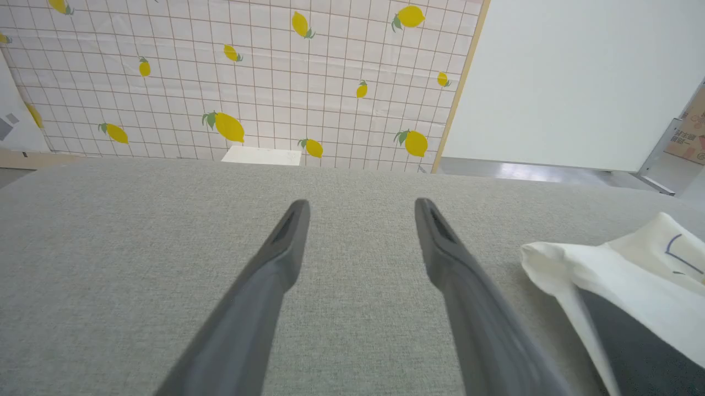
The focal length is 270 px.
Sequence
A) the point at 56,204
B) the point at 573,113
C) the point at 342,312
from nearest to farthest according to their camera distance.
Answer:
the point at 342,312 < the point at 56,204 < the point at 573,113

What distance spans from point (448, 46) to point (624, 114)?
0.957 metres

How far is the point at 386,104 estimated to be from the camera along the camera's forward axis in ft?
2.674

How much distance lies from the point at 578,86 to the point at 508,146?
1.062 feet

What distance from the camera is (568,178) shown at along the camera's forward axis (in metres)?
1.247

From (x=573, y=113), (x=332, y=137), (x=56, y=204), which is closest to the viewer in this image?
(x=56, y=204)

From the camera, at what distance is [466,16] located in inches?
27.56

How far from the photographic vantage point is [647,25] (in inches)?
35.34

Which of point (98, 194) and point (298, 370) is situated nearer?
point (298, 370)

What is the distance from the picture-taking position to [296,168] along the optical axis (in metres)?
0.369

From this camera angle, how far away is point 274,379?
153 millimetres

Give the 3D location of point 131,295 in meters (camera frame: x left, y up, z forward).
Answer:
(0.155, -0.076, 0.185)

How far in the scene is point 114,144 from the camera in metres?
0.828

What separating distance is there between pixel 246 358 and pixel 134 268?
0.203 metres

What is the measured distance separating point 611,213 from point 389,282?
357 mm

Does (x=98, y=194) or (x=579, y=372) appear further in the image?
(x=98, y=194)

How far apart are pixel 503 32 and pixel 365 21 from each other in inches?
20.49

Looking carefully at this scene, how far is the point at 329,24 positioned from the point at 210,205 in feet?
2.000

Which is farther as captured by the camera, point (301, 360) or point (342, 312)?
point (342, 312)

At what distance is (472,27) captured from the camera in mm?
718

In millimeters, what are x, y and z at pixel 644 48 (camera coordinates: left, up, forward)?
(-1095, 522, 942)

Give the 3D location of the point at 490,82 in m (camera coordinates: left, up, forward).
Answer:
(-0.509, 0.387, 0.980)

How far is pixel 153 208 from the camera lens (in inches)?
10.43
